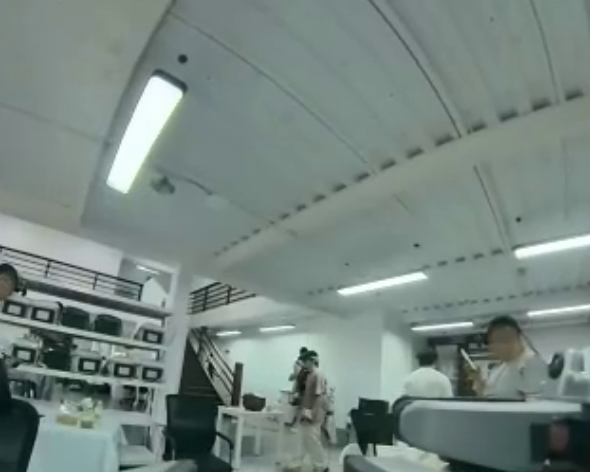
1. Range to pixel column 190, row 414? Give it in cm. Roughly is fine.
Roughly 202cm
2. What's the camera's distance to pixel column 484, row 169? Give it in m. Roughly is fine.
Roughly 2.20m
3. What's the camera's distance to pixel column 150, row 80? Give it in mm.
Roughly 1333mm
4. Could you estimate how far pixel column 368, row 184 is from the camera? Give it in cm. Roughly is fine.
Roughly 242cm
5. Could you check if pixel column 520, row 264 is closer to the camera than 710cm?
Yes
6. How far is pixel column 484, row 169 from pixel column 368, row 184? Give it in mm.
Roughly 955mm
